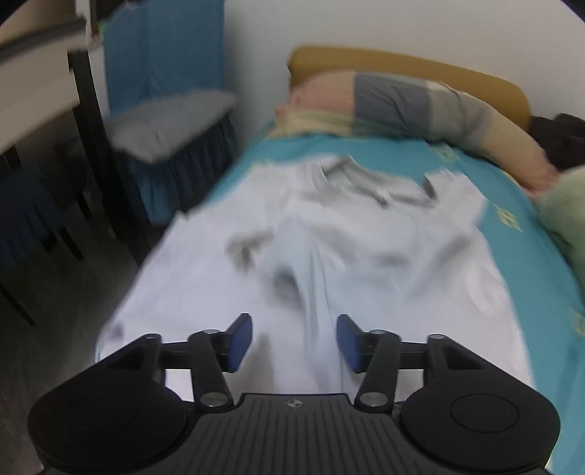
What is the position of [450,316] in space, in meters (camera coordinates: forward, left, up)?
(0.191, -0.125, -0.049)

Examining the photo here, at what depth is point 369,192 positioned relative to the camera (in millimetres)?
304

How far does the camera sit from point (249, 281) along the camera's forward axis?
0.224m

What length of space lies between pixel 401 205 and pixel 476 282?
12.4cm

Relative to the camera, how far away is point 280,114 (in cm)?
50.1

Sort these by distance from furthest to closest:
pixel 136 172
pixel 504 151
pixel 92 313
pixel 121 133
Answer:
pixel 92 313, pixel 136 172, pixel 121 133, pixel 504 151

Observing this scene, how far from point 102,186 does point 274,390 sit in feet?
2.108

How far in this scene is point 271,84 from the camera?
882 millimetres

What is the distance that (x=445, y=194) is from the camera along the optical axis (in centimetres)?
29.1

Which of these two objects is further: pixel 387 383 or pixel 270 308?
pixel 270 308

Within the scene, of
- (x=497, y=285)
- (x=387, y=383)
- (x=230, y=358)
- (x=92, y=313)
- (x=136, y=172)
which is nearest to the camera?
(x=387, y=383)

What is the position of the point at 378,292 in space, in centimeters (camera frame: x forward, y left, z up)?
(20.5, -6.5, -2.9)

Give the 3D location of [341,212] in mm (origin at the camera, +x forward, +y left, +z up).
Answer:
(262, -45, 41)

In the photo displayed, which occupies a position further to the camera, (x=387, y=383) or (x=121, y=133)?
(x=121, y=133)

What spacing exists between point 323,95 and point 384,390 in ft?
1.786

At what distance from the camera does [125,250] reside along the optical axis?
861 millimetres

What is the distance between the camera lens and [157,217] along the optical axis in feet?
2.262

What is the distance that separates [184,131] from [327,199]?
0.486 m

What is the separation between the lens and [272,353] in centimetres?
18.0

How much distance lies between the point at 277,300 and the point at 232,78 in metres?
1.027

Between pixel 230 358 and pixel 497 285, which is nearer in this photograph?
pixel 230 358

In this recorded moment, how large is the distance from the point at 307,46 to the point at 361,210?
0.734 meters

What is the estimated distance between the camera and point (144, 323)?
19.8 centimetres
